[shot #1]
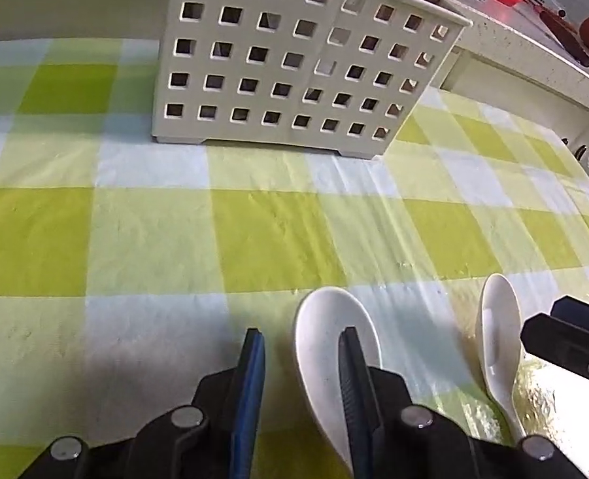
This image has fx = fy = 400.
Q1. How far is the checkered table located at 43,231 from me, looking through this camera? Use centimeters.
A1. approx. 15.0 cm

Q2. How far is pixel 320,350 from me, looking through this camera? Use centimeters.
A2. approx. 14.3 cm

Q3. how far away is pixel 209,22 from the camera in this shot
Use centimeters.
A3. approx. 15.1 cm

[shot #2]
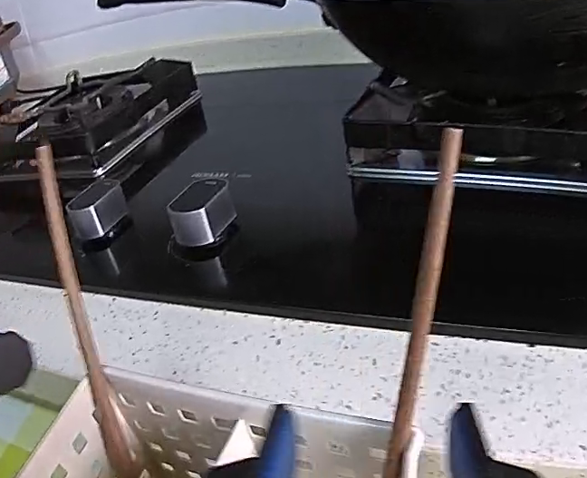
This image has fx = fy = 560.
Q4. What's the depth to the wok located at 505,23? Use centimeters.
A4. approx. 28.1 cm

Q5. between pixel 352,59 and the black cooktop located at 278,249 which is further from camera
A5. pixel 352,59

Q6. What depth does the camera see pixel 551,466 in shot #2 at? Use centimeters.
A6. approx. 20.8 cm

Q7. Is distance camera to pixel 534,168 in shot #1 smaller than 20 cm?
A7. nope

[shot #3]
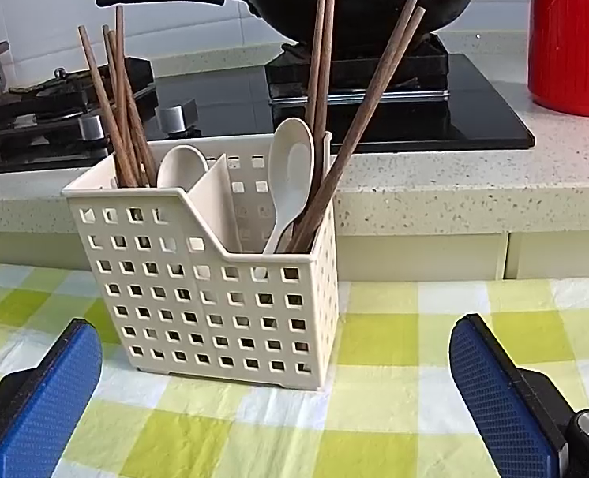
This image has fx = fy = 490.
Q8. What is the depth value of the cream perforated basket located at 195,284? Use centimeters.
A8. approx. 27.7 cm

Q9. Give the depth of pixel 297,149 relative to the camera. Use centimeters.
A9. approx. 27.7 cm

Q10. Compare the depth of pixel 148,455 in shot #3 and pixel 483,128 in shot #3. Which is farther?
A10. pixel 483,128 in shot #3

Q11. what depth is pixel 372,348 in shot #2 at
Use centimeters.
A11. approx. 28.7 cm

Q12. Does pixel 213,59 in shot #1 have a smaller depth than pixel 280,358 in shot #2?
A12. yep

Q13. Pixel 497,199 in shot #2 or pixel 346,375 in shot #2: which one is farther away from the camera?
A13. pixel 497,199 in shot #2

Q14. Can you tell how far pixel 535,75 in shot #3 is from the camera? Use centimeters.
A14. approx. 47.2 cm

